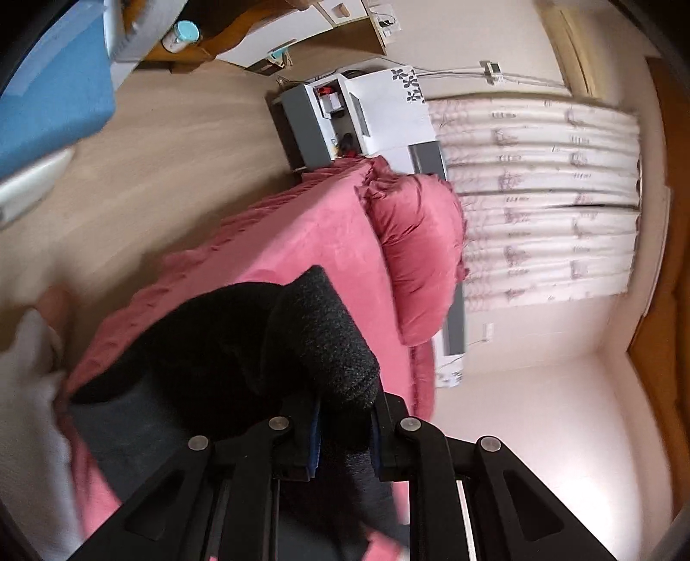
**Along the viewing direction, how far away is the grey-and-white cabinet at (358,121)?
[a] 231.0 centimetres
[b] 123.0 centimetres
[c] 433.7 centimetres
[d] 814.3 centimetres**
b

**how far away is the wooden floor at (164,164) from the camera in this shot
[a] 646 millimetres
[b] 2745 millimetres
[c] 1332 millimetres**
a

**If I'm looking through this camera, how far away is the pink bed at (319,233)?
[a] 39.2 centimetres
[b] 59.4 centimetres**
b

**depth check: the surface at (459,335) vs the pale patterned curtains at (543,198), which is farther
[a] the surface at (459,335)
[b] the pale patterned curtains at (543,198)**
a

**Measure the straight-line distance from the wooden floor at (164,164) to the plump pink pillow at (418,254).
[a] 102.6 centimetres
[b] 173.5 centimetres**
a

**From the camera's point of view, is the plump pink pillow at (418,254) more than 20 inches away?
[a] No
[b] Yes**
b

